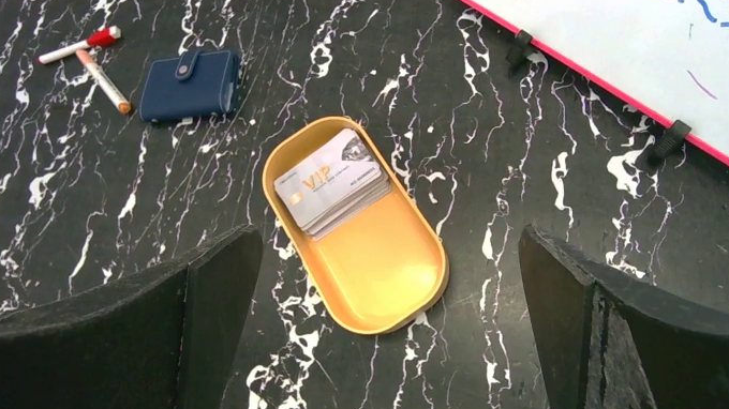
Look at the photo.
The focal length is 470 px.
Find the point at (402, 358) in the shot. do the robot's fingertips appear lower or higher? higher
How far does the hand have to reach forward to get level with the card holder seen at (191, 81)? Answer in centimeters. approximately 31.8 cm
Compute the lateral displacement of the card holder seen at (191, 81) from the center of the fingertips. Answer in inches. left by 8.8 in
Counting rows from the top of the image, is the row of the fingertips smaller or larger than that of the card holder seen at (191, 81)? larger
